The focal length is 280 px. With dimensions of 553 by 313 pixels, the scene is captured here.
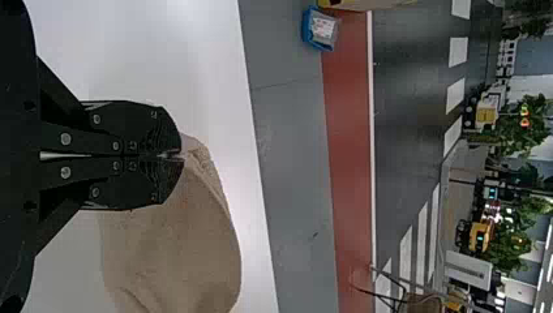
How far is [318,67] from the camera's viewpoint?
2.116m

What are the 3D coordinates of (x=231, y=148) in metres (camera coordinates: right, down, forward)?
(-0.083, -0.013, 0.518)

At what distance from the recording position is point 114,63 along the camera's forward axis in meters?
0.358

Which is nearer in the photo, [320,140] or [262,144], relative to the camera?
[262,144]

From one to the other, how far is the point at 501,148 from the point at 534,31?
618.6 centimetres

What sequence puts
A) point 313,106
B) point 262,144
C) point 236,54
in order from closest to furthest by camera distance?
point 236,54 < point 262,144 < point 313,106

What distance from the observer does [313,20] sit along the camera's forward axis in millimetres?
1870

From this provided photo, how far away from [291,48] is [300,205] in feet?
3.659

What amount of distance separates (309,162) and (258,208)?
5.242ft

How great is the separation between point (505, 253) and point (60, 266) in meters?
10.550

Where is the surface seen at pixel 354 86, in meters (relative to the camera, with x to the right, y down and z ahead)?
(0.706, -0.626, 2.572)

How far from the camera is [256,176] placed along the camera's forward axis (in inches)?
22.56

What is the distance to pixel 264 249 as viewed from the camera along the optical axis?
616 mm

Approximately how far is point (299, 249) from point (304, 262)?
16.7 centimetres

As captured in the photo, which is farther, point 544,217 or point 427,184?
point 544,217

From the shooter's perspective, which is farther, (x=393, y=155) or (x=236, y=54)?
(x=393, y=155)

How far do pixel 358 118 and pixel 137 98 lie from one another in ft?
8.296

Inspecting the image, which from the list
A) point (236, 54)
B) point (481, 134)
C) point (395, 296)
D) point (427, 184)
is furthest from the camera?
point (481, 134)

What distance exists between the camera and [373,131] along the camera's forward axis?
3.025 meters

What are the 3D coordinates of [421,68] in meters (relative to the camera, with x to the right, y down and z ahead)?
(2.154, -1.290, 4.161)

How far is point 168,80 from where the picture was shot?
0.416m

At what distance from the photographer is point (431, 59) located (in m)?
4.468

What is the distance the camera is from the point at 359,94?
2681mm
